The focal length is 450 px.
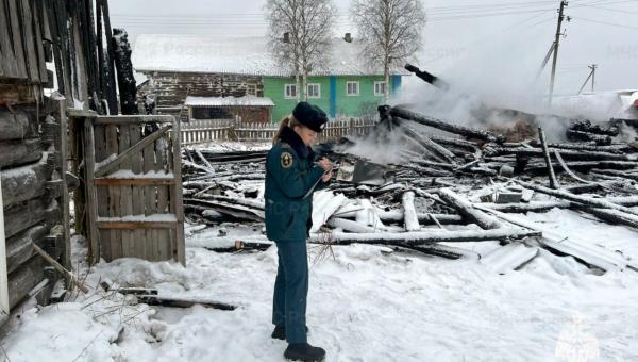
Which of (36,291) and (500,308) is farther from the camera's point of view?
(500,308)

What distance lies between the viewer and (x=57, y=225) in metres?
4.17

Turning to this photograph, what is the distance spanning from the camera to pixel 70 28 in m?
5.23

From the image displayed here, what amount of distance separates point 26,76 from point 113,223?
7.19 ft

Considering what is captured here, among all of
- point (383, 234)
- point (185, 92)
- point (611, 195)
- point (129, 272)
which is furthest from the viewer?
point (185, 92)

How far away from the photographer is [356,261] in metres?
5.69

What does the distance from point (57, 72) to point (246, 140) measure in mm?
21069

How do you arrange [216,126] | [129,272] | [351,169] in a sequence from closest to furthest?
[129,272], [351,169], [216,126]

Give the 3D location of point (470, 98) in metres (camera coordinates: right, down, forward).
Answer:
(5.98, -3.25, 17.72)

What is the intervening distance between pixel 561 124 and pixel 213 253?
1407cm

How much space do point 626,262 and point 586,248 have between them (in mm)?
483

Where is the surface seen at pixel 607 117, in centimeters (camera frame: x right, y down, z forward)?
(1096, -240, 1705)

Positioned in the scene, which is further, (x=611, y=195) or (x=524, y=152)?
(x=524, y=152)

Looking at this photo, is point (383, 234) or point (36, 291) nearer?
point (36, 291)

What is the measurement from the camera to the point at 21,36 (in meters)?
3.59

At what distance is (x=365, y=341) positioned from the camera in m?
3.79

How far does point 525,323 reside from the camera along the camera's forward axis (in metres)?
4.22

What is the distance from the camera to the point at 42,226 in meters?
3.96

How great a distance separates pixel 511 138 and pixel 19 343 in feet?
50.5

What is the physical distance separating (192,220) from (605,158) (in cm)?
1123

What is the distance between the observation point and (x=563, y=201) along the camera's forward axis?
851cm

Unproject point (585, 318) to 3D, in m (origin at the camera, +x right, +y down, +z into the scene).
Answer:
(2.55, 1.32, 4.30)

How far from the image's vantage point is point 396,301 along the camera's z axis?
183 inches
